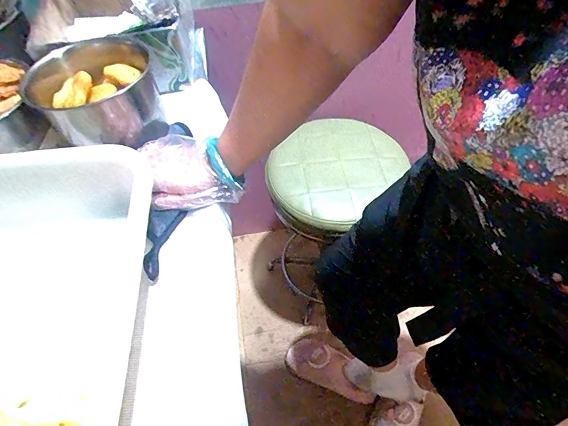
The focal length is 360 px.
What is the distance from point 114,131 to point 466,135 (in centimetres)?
43.5

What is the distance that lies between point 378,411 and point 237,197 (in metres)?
0.805

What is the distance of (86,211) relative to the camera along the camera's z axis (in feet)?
1.406

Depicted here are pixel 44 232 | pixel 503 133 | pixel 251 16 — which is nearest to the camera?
pixel 503 133

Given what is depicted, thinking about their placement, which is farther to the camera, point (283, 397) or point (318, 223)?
point (283, 397)

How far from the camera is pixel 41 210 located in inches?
17.27

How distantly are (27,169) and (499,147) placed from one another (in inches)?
17.27

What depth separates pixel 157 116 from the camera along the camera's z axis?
1.642 ft

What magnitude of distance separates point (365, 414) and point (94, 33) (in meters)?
1.108

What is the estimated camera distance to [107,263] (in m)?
0.458

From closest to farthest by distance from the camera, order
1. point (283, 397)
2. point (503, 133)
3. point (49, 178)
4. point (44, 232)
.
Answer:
point (503, 133)
point (49, 178)
point (44, 232)
point (283, 397)

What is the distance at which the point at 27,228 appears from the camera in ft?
1.492

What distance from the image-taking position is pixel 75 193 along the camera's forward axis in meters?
0.417

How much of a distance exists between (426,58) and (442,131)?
3.8cm

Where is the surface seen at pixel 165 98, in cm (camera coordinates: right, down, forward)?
(-19.4, -18.7, 59.3)

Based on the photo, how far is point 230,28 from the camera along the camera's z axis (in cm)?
70.8

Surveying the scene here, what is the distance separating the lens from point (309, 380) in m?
1.056

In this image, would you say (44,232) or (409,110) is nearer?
(44,232)

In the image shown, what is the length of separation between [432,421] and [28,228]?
3.282 feet

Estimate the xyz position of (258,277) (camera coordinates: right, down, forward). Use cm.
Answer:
(-8.7, 22.2, 125.5)

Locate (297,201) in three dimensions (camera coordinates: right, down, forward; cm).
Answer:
(2.8, -2.4, 76.3)

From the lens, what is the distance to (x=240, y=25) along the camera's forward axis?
70.6 centimetres

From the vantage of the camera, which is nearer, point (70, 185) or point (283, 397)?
point (70, 185)
